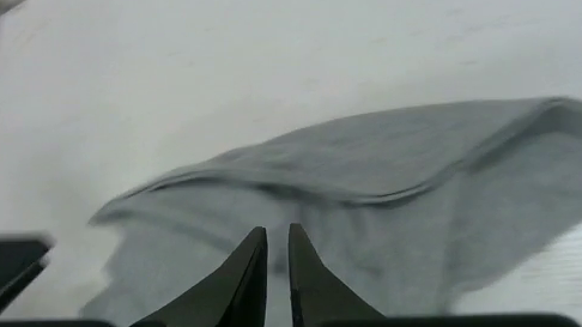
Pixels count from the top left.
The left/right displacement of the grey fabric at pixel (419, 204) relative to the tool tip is 8 cm right.
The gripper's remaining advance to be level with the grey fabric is 9 cm.
